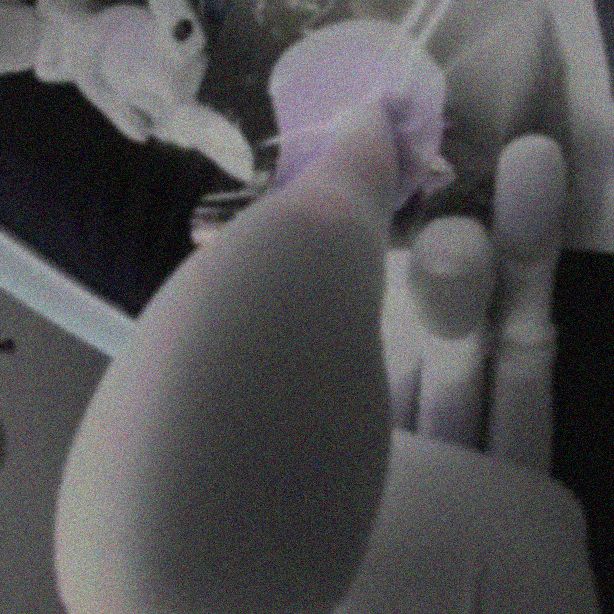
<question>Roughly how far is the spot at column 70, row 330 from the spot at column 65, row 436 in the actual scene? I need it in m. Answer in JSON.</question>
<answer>{"answer_m": 0.42}</answer>
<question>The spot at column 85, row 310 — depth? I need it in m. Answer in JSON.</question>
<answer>{"answer_m": 1.49}</answer>
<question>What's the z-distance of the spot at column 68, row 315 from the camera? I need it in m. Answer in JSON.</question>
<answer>{"answer_m": 1.42}</answer>
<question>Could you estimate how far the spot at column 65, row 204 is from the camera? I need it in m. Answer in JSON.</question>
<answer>{"answer_m": 1.27}</answer>
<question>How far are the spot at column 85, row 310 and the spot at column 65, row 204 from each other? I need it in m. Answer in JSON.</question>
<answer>{"answer_m": 0.45}</answer>
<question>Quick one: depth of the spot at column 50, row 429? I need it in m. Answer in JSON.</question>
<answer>{"answer_m": 1.18}</answer>
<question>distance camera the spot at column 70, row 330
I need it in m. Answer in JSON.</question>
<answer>{"answer_m": 1.40}</answer>
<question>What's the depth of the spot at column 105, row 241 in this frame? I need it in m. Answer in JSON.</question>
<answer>{"answer_m": 1.40}</answer>
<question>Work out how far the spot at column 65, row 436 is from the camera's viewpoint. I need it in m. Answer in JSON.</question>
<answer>{"answer_m": 1.22}</answer>
